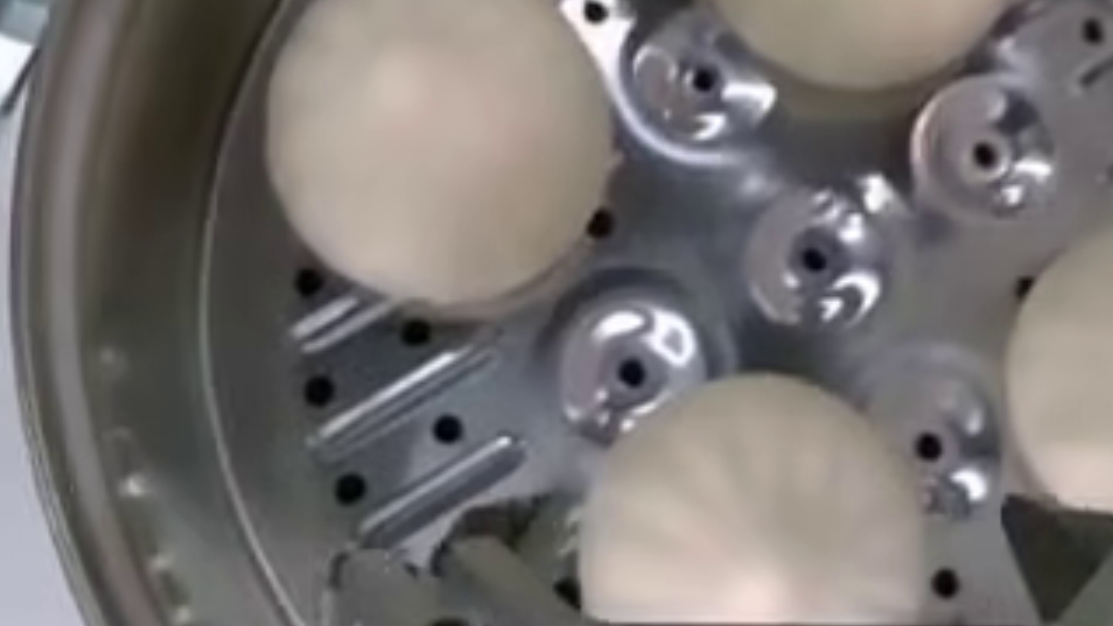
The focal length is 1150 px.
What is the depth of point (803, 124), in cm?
28.0
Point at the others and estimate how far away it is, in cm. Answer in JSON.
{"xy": [435, 124], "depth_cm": 22.6}
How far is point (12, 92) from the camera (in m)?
0.981
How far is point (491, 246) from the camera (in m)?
0.242
